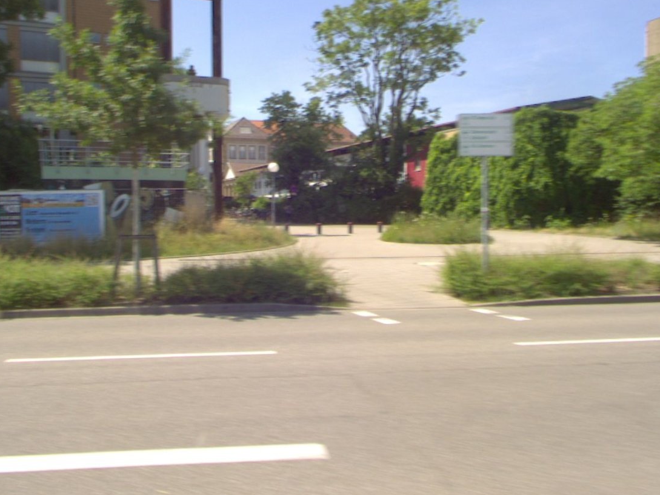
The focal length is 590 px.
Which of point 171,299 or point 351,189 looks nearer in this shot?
point 171,299

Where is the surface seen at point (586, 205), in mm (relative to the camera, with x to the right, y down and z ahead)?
(12894, -2065, 30960)

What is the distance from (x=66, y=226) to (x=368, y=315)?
12615mm

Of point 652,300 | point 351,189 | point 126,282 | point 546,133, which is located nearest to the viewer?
point 126,282

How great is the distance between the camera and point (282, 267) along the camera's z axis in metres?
10.4

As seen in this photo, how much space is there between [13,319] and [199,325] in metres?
3.09

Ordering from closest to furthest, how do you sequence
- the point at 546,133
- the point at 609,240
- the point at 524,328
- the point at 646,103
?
the point at 524,328 < the point at 646,103 < the point at 609,240 < the point at 546,133

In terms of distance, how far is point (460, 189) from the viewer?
114 ft

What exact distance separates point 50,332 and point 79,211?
1149 centimetres

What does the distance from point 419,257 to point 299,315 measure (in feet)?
29.1

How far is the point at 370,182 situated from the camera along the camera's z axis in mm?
43583

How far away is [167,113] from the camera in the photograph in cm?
969

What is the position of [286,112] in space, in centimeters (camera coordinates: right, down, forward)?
(-367, -1084, 4930)

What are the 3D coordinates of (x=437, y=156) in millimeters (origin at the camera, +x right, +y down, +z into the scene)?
(6445, -5309, 36464)

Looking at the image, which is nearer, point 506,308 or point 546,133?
point 506,308

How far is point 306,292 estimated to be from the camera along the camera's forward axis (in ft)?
34.2

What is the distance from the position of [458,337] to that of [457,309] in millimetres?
2467

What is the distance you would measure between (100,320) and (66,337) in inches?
51.9

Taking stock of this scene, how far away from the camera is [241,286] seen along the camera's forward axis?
10.3 metres

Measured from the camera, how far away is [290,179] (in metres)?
50.8

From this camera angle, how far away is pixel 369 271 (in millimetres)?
14946

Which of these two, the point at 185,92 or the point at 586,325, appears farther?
the point at 185,92

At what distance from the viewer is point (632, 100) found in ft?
72.2
